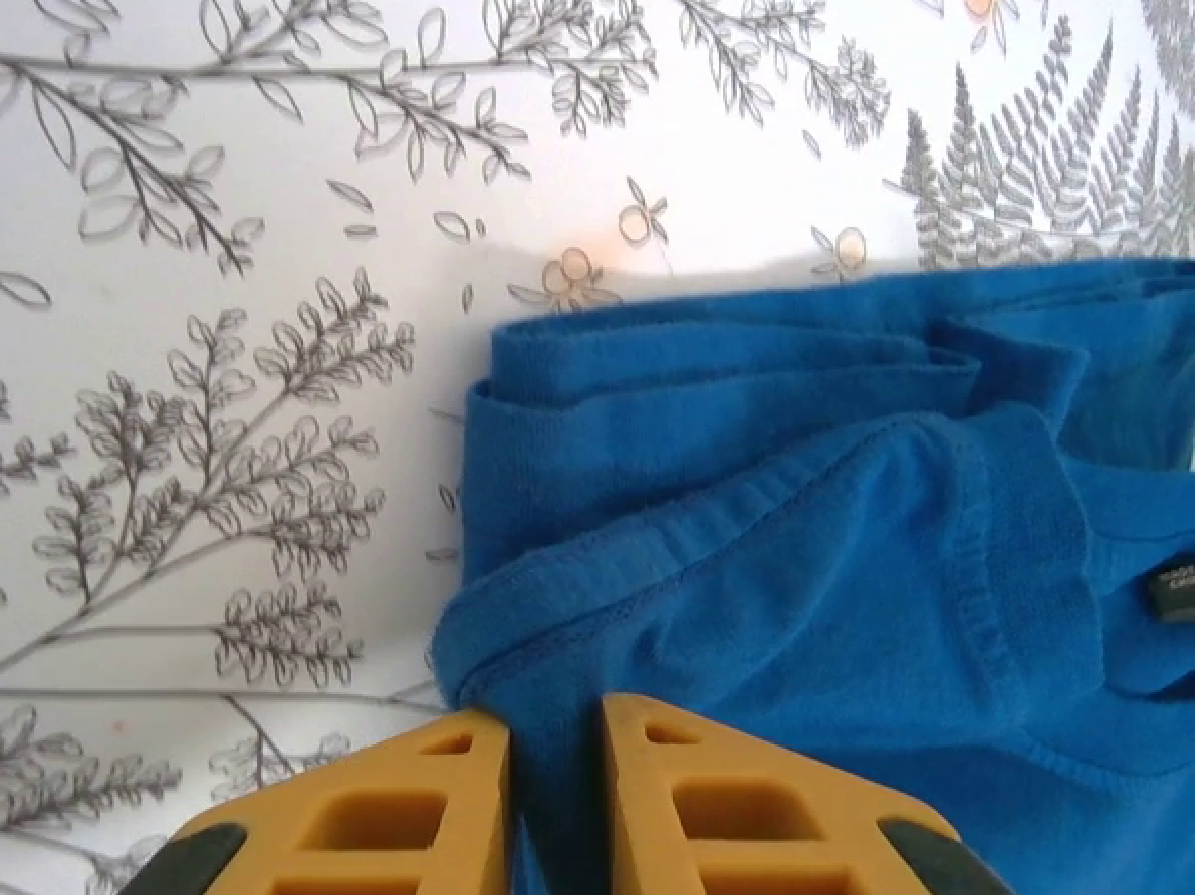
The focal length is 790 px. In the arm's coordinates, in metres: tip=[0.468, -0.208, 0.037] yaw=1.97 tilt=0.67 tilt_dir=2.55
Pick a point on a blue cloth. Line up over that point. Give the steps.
Blue cloth: at (814, 544)
Going straight down, the gripper lands at: (559, 737)
Offset right in the image ~ 0.046 m
Offset up in the image ~ 0.016 m
Image right, in the arm's axes = (cos(yaw), sin(yaw)) = (cos(1.97), sin(1.97)) = (-0.389, 0.921)
Image up, in the arm's axes = (-sin(yaw), cos(yaw)) = (-0.921, -0.389)
Move = offset right * image right + offset up * image up = 0.046 * (-0.389, 0.921) + 0.016 * (-0.921, -0.389) = (-0.033, 0.036) m
Goal = tip + move = (0.468, -0.208) + (-0.033, 0.036) = (0.435, -0.172) m
Length of the move = sqrt((-0.033)**2 + 0.036**2) = 0.049 m
Lined up before the move (within 0.02 m)? 0.049 >= 0.02, so no
